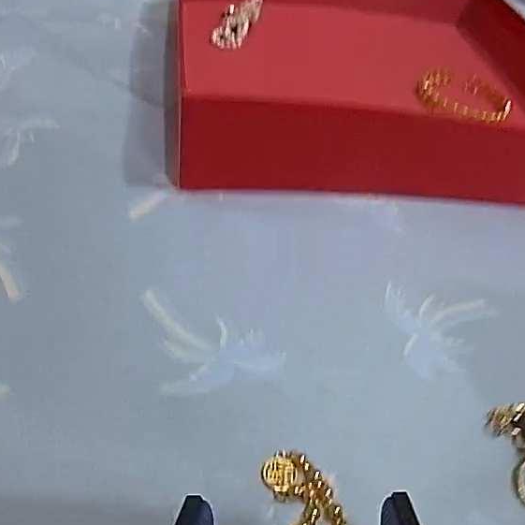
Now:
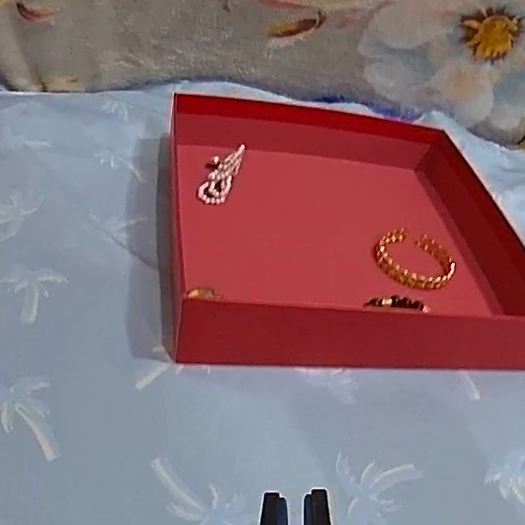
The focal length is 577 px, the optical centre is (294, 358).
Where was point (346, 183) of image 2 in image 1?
[380, 32]
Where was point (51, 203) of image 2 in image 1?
[45, 58]
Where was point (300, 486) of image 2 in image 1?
[339, 321]
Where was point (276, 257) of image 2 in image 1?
[302, 92]
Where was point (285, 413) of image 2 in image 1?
[317, 240]
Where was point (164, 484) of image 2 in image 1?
[156, 320]
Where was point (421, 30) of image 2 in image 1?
out of view
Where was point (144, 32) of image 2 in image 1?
out of view
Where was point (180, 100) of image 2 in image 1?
out of view
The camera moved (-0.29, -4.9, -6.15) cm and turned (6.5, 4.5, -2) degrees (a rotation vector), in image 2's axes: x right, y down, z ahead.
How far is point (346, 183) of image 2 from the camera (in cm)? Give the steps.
Match in image 1: (380, 32)
Lens distortion: too large to triangulate
Depth ~ 46.2 cm
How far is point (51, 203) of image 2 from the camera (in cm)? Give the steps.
Match in image 1: (45, 58)
Lens distortion: too large to triangulate
Depth ~ 36.4 cm
